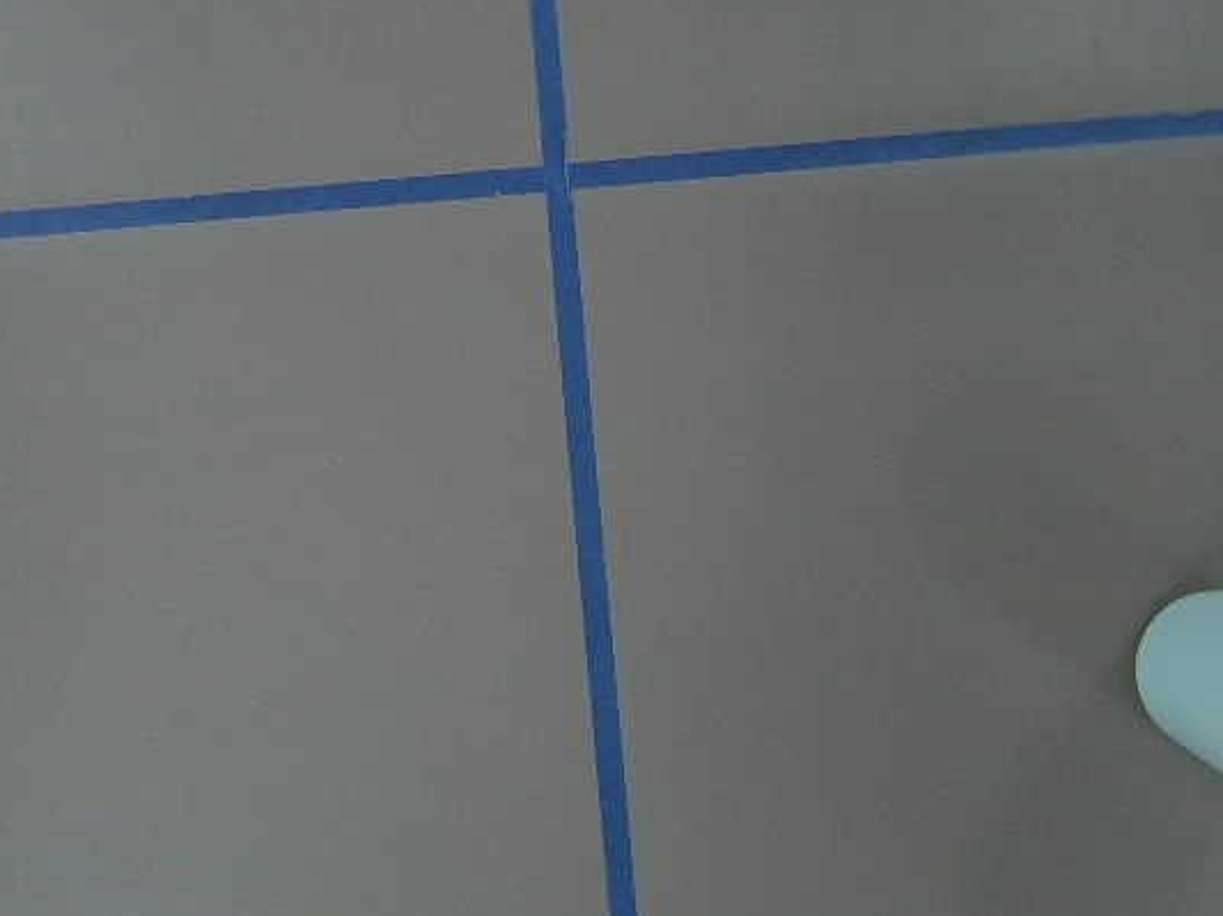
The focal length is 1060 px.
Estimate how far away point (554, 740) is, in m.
0.388
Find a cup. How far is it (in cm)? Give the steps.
Position in the image: (1192, 678)
Opposite edges: (1178, 598), (1178, 744)
Size in pixels = 744 − 598 = 146 px
Physical size ≈ 5.1 cm
Depth = focal length × physical size / size in pixels = 1060 × 5.1 / 146 = 37.0 cm
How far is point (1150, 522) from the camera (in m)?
0.387
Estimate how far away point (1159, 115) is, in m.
0.393
